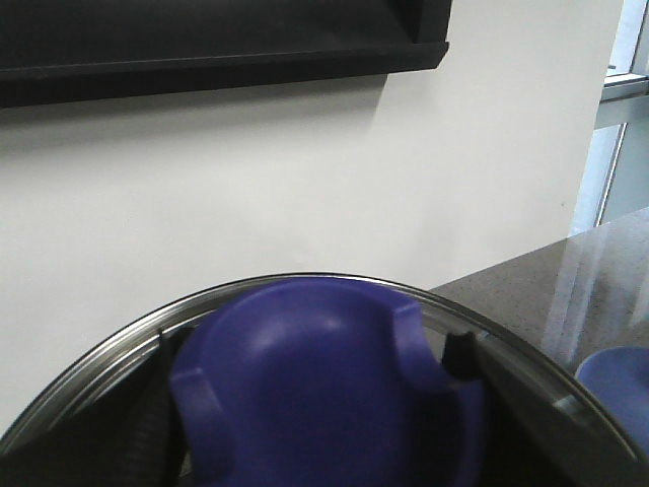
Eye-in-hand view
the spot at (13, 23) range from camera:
11.1 in.
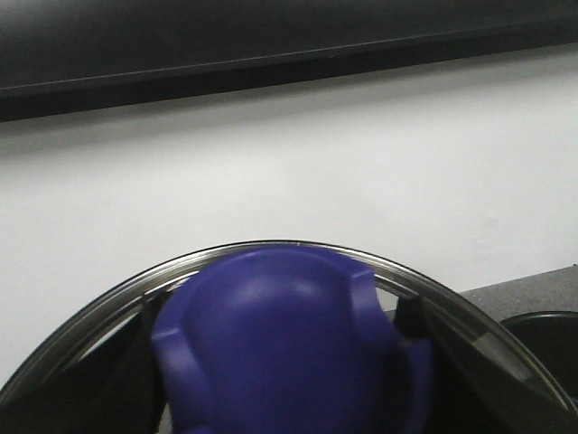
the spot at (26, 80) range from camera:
11.0 in.
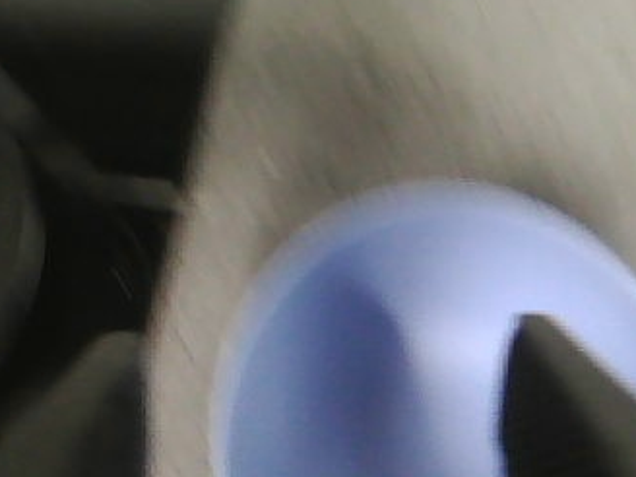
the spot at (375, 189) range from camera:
16.0 in.
